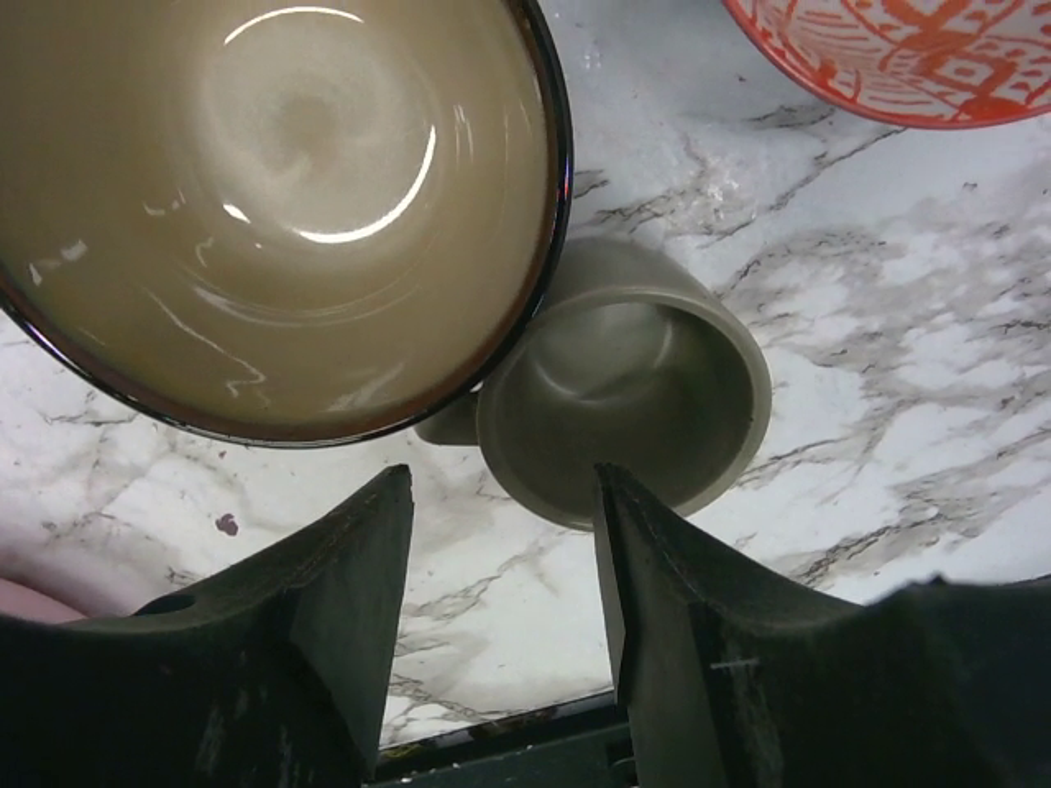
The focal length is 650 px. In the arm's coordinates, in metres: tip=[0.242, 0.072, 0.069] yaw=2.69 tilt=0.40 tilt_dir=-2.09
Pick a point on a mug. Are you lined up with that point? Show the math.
Mug: at (633, 373)
Where the gripper would land: (505, 472)
Offset right in the picture ≈ 0.039 m
Offset up in the picture ≈ 0.003 m
Picture right, in the arm's axes = (cos(yaw), sin(yaw)) = (cos(2.69), sin(2.69)) = (-0.900, 0.436)
Picture up, in the arm's axes = (-sin(yaw), cos(yaw)) = (-0.436, -0.900)
Move = offset right * picture right + offset up * picture up = 0.039 * (-0.900, 0.436) + 0.003 * (-0.436, -0.900) = (-0.036, 0.014) m
Target = tip + move = (0.242, 0.072) + (-0.036, 0.014) = (0.206, 0.086) m
Length of the move = sqrt((-0.036)^2 + 0.014^2) = 0.039 m
Lined up (within 0.02 m)? 0.039 >= 0.02, so no
